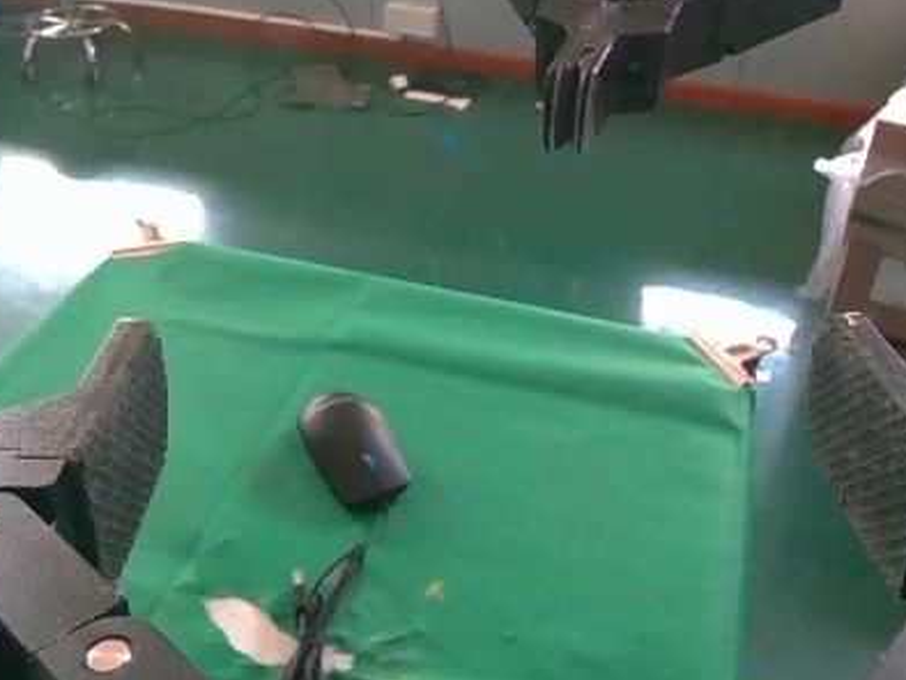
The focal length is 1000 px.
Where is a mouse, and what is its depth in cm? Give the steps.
Position in the image: (352, 446)
Edge pixels: (325, 392), (383, 509)
Apparent size = √((383 - 325)² + (509 - 392)²) = 131 px
True size ≈ 9.1 cm
Depth = focal length · true size / apparent size = 1000 · 9.1 / 131 = 69.5 cm
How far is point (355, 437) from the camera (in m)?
0.670
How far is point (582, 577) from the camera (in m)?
0.624
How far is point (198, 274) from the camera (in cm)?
87.6
